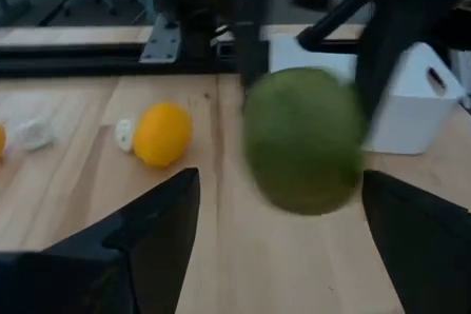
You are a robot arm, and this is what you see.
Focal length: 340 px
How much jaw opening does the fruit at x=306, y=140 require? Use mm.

36

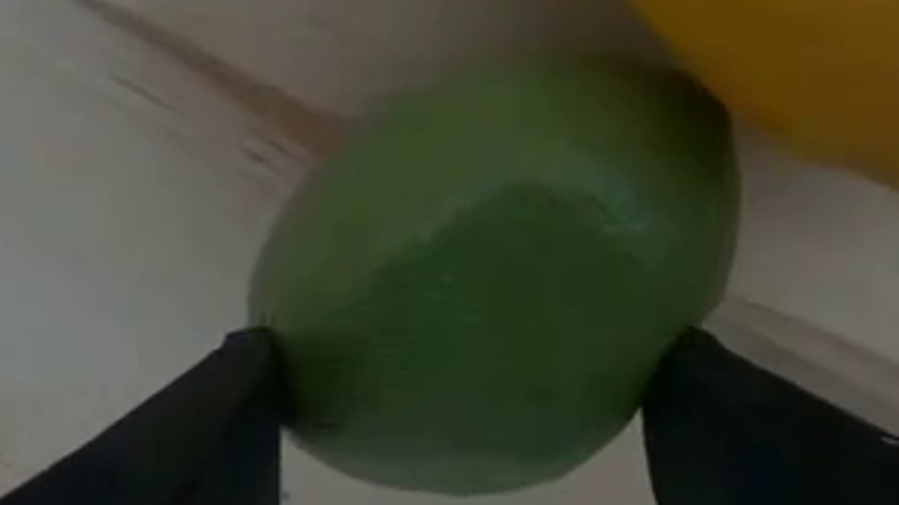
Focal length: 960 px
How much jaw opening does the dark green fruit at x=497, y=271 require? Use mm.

41

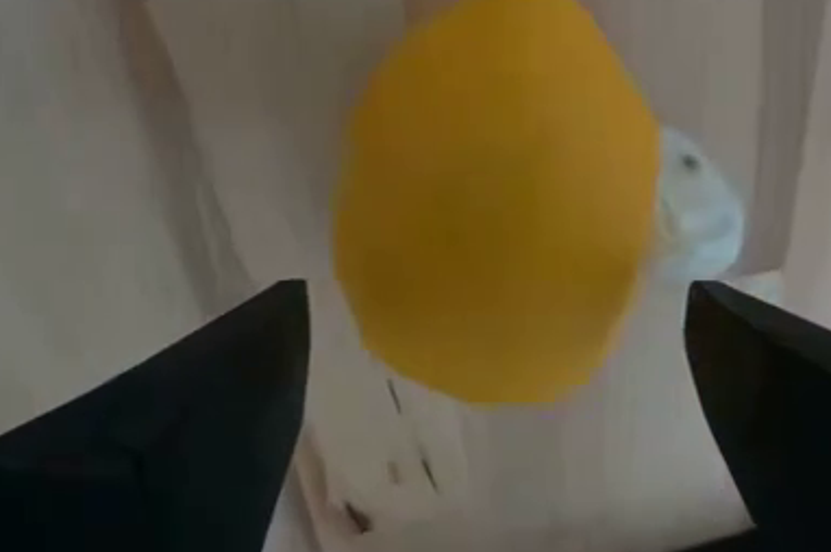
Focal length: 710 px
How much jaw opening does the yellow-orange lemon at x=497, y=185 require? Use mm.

57

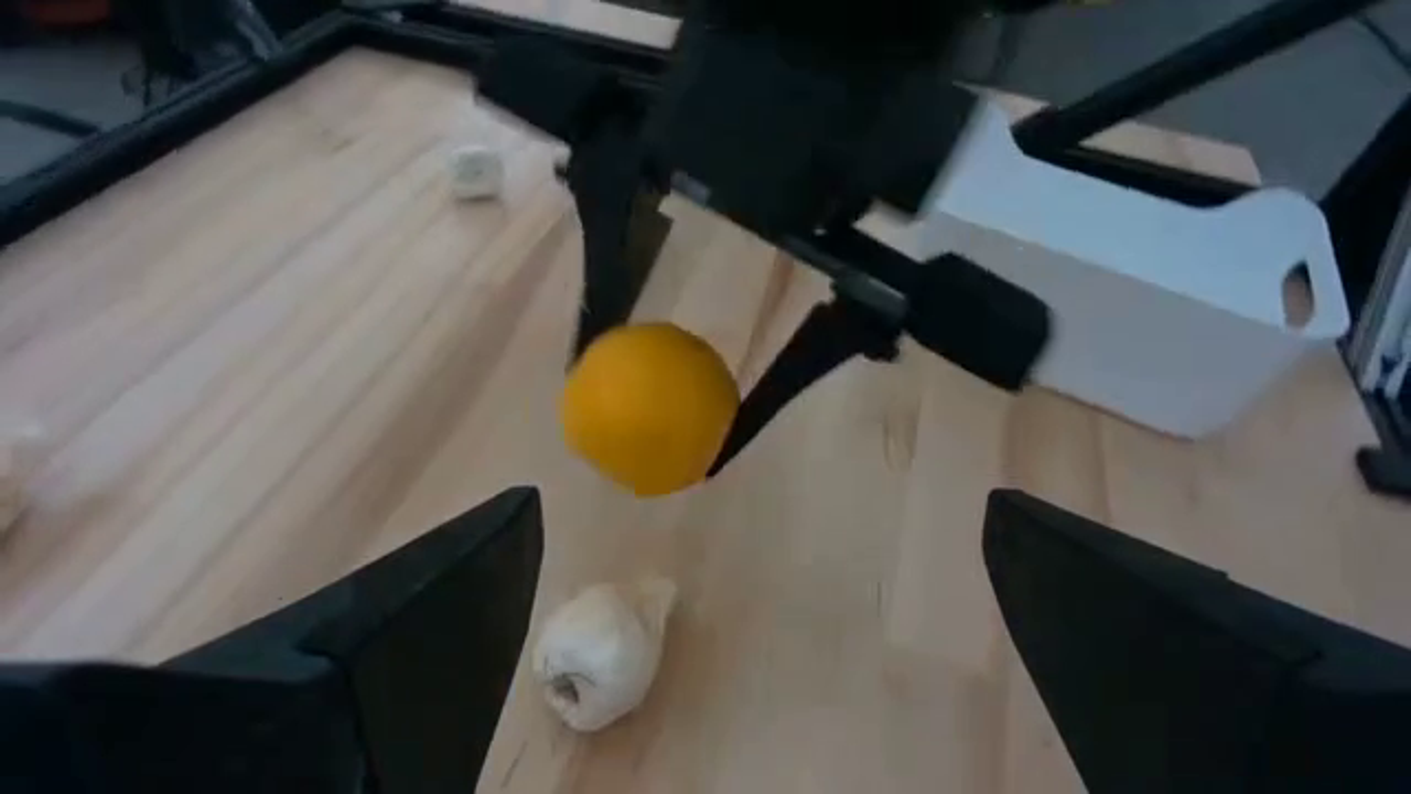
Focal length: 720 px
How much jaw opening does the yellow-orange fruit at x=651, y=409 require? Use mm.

50

